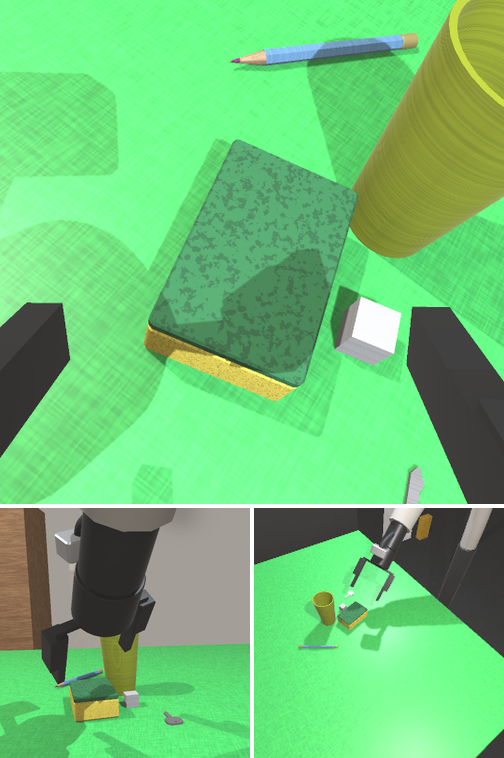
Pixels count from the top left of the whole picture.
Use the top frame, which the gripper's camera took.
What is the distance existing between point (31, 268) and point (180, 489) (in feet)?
0.34

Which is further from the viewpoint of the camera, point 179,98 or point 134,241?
point 179,98

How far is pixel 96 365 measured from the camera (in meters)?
0.20

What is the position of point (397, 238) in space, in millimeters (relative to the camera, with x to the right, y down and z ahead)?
(67, -6, 240)

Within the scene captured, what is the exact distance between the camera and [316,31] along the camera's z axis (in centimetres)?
32.1

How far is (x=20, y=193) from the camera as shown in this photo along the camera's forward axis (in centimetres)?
22.7

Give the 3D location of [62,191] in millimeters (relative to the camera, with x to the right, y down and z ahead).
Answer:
(-84, -27, 232)

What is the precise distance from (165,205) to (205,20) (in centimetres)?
12.8

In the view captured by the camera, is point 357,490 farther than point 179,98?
No

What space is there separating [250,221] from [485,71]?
0.12m

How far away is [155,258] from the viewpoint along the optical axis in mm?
229

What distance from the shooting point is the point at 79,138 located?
0.808ft

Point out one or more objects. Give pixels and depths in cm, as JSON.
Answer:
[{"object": "block", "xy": [368, 332], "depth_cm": 21.7}, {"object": "cup", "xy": [471, 127], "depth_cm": 17.2}, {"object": "pencil", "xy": [329, 50], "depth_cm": 30.5}, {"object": "sponge", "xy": [255, 273], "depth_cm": 20.1}]

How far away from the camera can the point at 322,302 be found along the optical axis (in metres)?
0.20

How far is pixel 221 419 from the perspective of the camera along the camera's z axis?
20.5 cm

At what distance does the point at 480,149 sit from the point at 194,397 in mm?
139

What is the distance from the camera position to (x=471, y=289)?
26.3 cm

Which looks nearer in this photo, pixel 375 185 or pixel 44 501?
pixel 44 501
